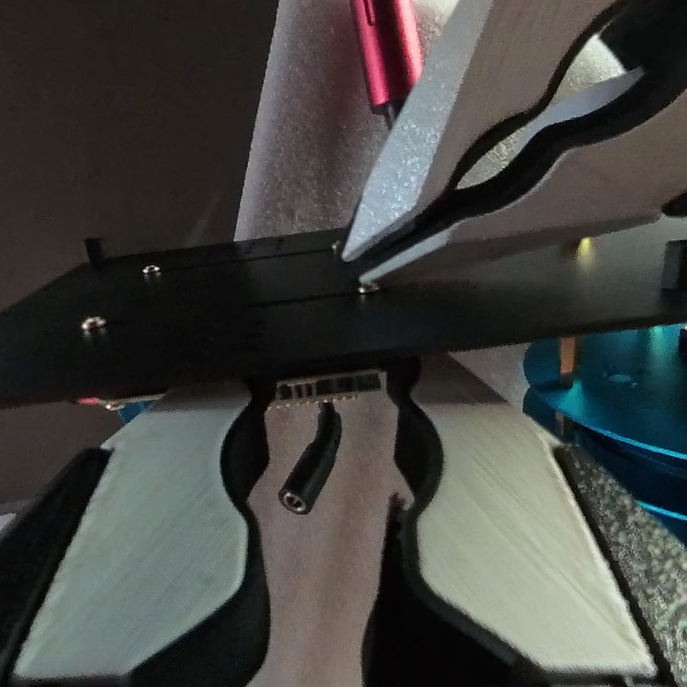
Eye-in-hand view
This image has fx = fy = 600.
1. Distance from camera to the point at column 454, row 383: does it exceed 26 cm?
no
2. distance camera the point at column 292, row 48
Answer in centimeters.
Roughly 21.8 cm.
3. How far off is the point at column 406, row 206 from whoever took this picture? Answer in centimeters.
I'd say 12.5 cm.
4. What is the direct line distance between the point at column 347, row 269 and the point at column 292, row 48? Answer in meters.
roughly 0.104 m
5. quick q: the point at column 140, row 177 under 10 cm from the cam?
no
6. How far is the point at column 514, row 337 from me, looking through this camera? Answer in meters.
I'd say 0.104 m.
